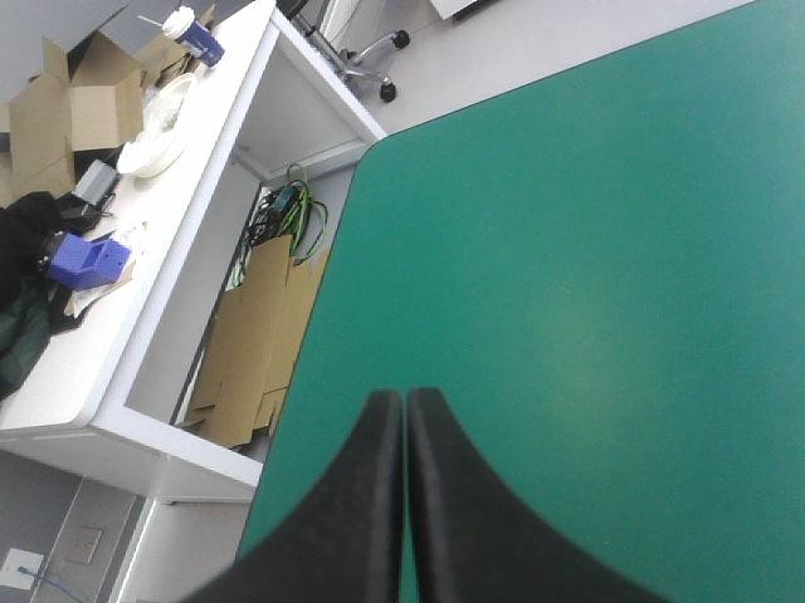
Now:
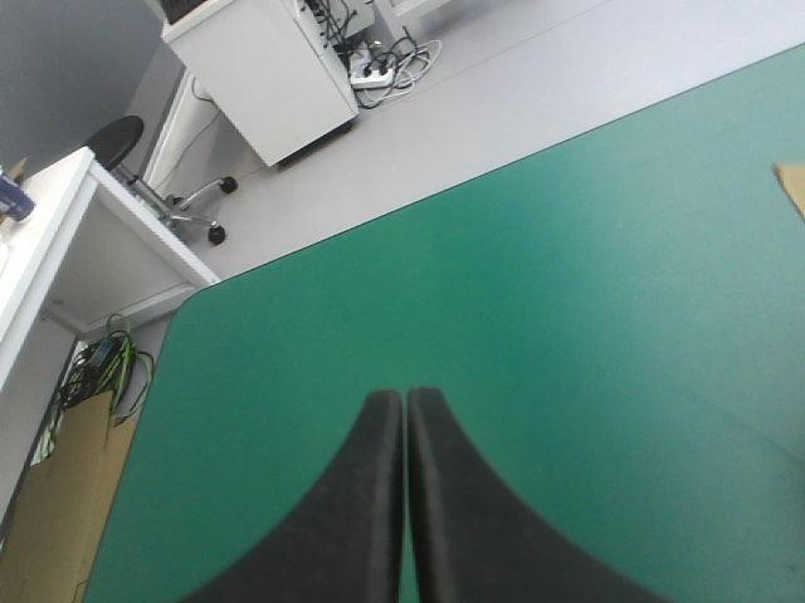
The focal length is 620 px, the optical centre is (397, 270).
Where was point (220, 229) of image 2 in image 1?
[392, 86]
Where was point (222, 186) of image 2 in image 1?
[395, 40]
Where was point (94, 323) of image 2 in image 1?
[276, 171]
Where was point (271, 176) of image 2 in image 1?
[444, 31]
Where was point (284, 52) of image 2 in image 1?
out of view
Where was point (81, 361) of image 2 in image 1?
[265, 205]
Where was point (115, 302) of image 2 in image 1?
[294, 152]
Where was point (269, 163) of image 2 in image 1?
[444, 16]
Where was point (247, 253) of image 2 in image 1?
[417, 111]
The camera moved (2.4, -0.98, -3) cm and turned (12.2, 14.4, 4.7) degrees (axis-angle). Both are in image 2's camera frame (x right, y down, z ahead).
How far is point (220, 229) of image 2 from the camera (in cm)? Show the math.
In image 1: (392, 86)
Lens distortion: small
With the camera's turn undone = (392, 86) rotated by (-12.2, -14.4, -4.7) degrees = (226, 227)
Parallax in x = 226 - 220 = 6 px, too small to triangulate
Depth ≈ 237.4 cm
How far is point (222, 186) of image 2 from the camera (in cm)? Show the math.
In image 1: (395, 40)
Lens distortion: small
With the camera's turn undone = (395, 40) rotated by (-12.2, -14.4, -4.7) degrees = (226, 184)
Parallax in x = 226 - 222 = 4 px, too small to triangulate
Depth ≈ 258.7 cm
